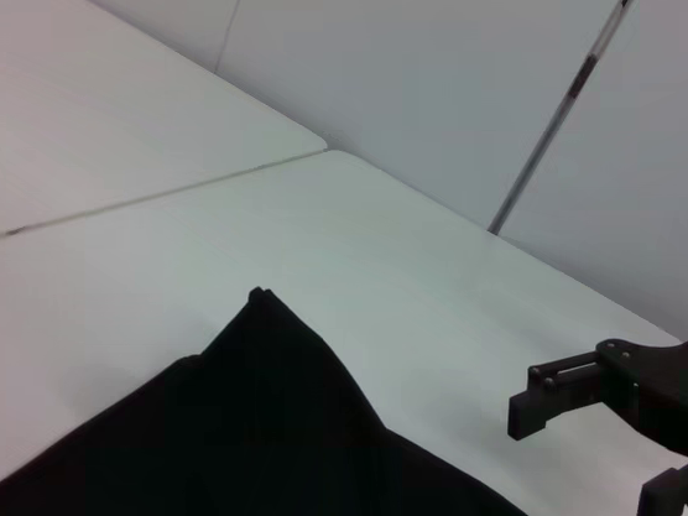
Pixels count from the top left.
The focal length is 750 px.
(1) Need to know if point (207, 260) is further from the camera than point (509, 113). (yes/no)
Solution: no
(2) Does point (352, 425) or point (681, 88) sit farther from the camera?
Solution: point (681, 88)
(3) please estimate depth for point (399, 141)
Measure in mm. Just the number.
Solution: 842
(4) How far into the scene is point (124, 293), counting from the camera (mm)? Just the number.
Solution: 443
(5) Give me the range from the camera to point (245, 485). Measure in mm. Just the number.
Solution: 339
